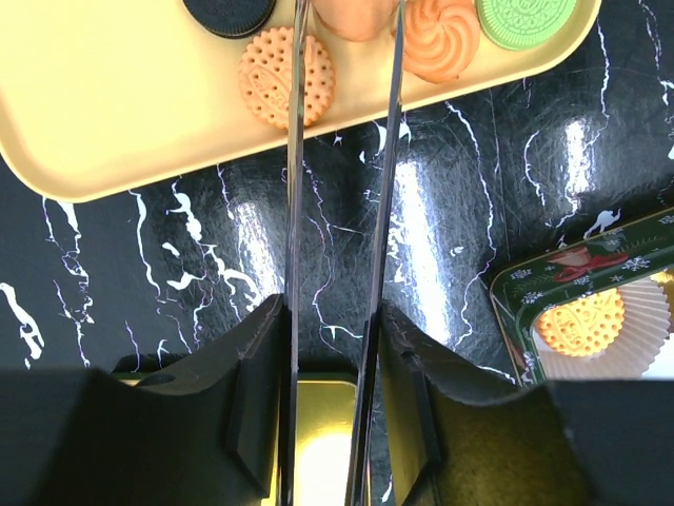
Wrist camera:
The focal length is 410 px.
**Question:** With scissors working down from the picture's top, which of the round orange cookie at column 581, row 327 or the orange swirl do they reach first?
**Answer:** the orange swirl

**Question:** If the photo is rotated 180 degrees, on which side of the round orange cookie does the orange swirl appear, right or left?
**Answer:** right

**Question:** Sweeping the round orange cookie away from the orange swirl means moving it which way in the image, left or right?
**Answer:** right

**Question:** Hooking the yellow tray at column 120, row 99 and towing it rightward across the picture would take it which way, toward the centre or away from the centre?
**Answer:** toward the centre

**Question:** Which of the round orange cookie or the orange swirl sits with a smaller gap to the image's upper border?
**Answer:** the orange swirl

